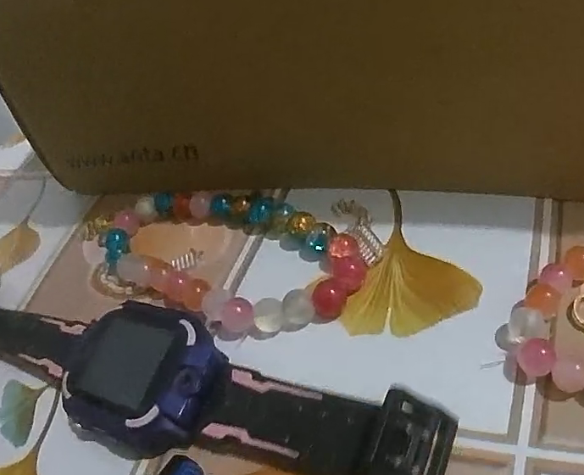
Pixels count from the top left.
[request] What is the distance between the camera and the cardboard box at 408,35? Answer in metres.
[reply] 0.137 metres
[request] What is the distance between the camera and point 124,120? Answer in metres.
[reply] 0.200 metres
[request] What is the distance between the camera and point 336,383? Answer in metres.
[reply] 0.134 metres
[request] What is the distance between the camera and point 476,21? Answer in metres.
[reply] 0.126 metres
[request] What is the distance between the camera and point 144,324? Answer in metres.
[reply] 0.154 metres
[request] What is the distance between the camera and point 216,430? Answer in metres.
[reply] 0.133 metres
